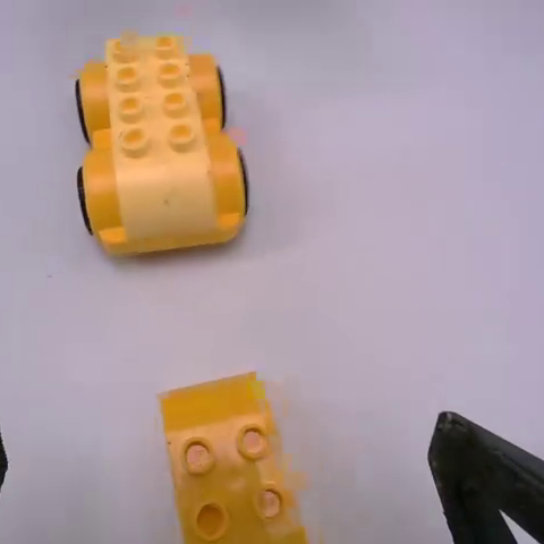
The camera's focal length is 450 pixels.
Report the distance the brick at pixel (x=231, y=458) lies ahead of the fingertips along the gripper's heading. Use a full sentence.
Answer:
Measured along the approach axis, the fingertips are short of the brick at pixel (x=231, y=458) by 0.5 in.
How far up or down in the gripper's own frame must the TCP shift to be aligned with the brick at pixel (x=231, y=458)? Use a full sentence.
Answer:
The TCP, moving up or down in the gripper's own frame to center on the brick at pixel (x=231, y=458), needs to go 0.8 in down.
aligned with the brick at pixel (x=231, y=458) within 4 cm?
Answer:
yep
